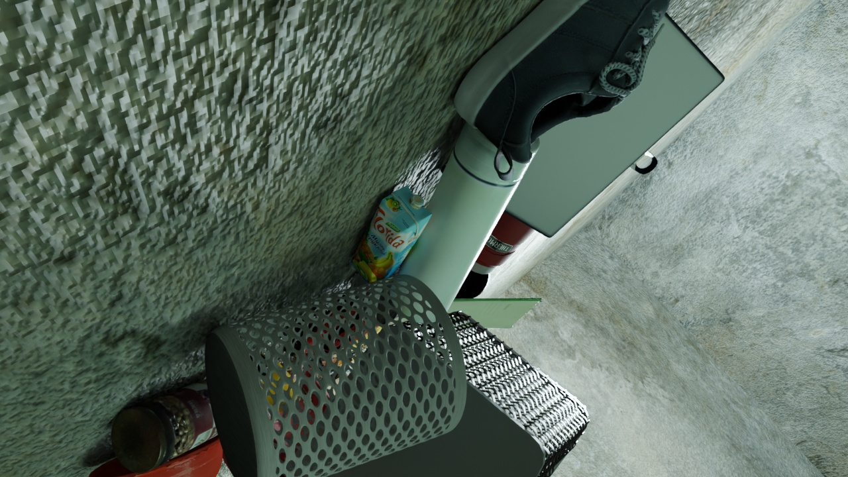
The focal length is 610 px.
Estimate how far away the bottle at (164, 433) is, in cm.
55.9
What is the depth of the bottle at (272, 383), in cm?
70.0
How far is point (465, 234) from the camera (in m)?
0.542
